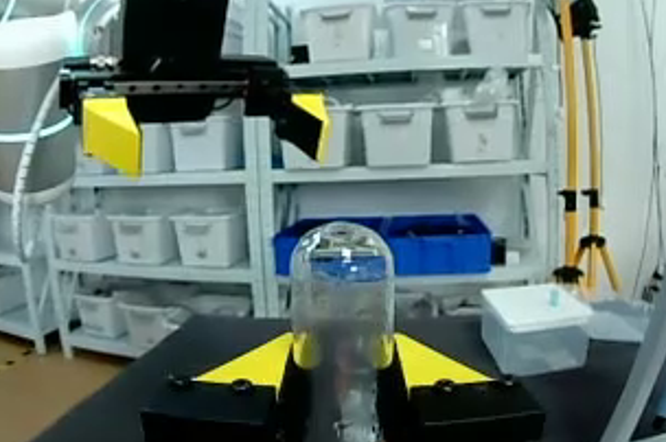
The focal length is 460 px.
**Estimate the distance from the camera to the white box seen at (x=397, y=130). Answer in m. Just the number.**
1.69

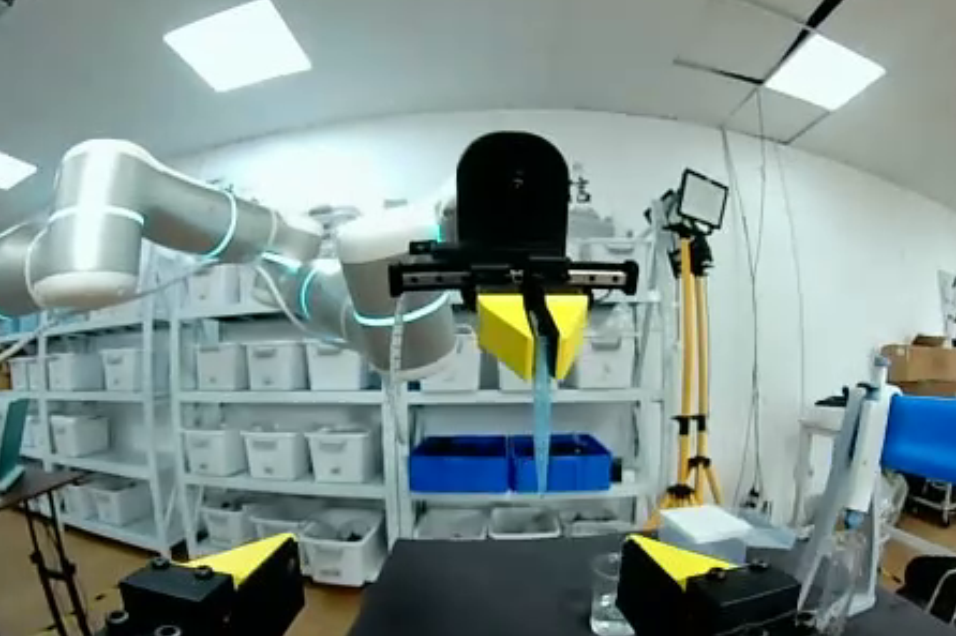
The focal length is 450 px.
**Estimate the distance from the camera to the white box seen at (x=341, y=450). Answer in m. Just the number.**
1.94

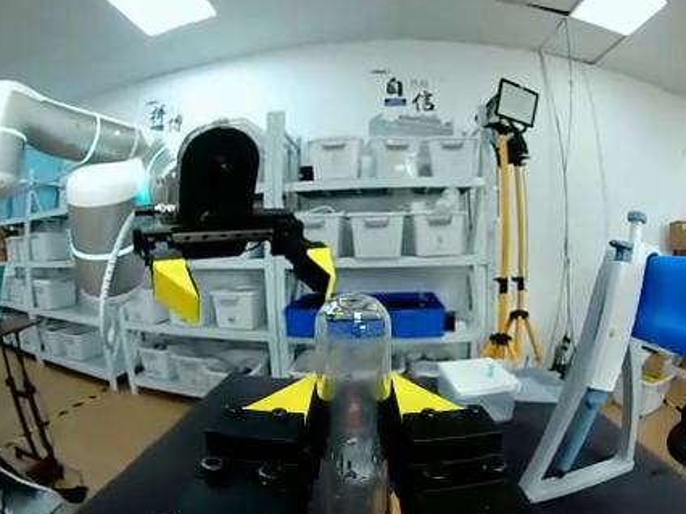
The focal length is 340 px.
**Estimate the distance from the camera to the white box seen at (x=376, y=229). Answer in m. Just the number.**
1.70

